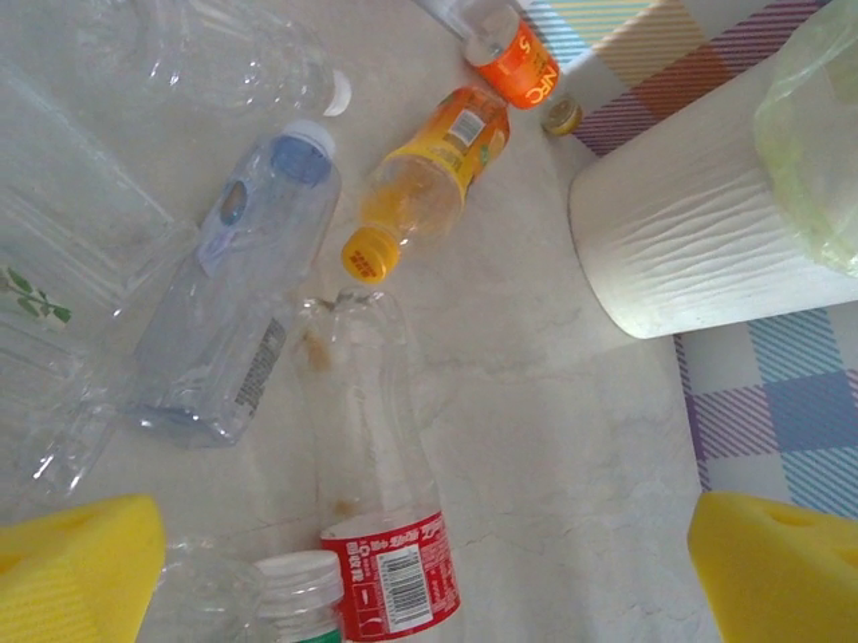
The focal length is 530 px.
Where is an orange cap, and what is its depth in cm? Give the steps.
Position in the image: (370, 253)
Endpoints: (352, 275), (389, 233)
Size in the image = sqrt((389 - 352)**2 + (275 - 233)**2) = 56 px
Real size ~ 3.3 cm
Depth = focal length * real size / size in the image = 530 * 3.3 / 56 = 31.2 cm
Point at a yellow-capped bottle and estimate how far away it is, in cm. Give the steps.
Position in the image: (412, 204)
Endpoints: (391, 152), (457, 219)
Size in the image = sqrt((457 - 391)**2 + (219 - 152)**2) = 94 px
Real size ~ 6.1 cm
Depth = focal length * real size / size in the image = 530 * 6.1 / 94 = 34.4 cm
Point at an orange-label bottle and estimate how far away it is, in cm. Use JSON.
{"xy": [523, 74], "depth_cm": 49.3}
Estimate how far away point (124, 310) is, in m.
0.188
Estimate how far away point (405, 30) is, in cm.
45.5
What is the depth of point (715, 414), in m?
0.709
